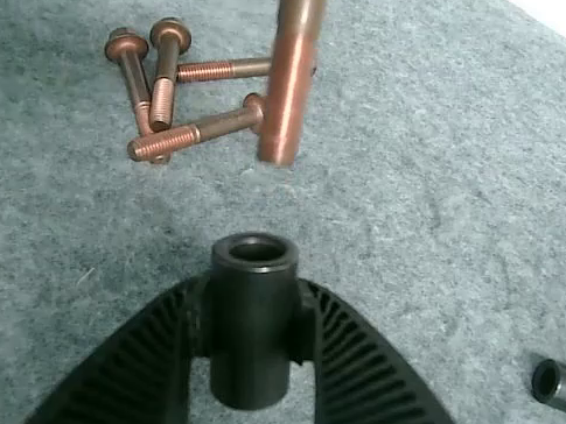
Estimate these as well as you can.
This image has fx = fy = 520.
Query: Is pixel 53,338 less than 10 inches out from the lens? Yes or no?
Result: yes
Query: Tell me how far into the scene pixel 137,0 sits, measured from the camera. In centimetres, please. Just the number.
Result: 28.5
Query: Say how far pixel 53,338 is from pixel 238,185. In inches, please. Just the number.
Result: 3.8
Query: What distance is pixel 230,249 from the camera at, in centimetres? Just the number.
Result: 11.5
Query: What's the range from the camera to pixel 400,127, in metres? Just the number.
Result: 0.286
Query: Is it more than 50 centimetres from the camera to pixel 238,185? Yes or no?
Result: no
